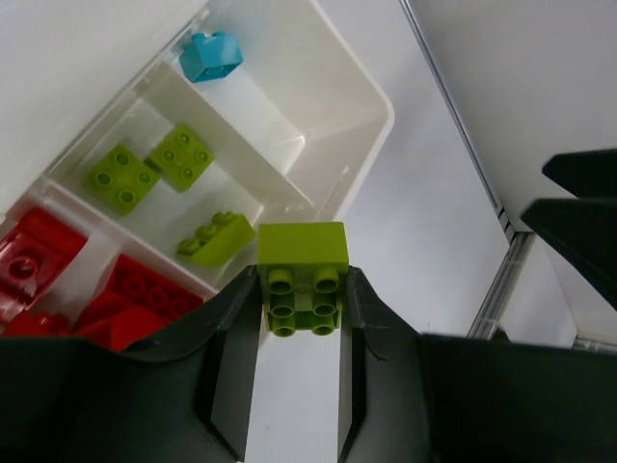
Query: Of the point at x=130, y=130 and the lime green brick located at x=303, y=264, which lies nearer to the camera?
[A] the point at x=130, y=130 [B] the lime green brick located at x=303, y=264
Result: B
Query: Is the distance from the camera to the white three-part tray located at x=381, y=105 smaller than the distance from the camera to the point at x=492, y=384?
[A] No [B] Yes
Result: A
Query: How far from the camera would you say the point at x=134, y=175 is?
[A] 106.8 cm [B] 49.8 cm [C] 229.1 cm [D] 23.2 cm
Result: D
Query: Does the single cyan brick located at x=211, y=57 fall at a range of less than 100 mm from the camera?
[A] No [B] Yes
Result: A
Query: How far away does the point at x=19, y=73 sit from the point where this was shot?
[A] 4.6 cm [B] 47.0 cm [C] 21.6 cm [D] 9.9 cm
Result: C
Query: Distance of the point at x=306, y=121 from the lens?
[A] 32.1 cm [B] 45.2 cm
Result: A
